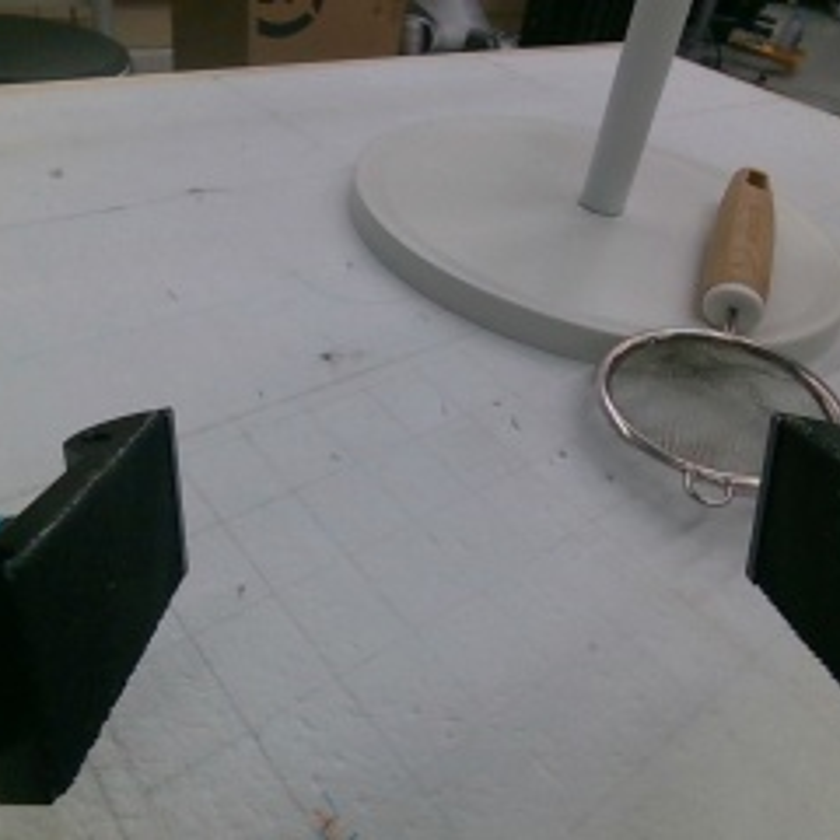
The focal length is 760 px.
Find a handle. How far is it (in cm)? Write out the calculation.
Pixel: (736, 253)
Endpoints: (709, 245), (771, 254)
Span in the image = √((771 - 709)² + (254 - 245)²) = 63 px
Real span ≈ 2.2 cm
Depth = focal length · real span / span in the image = 760 · 2.2 / 63 = 26.5 cm
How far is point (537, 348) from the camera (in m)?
0.253
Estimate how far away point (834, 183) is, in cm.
44.4
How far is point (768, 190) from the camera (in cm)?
32.5
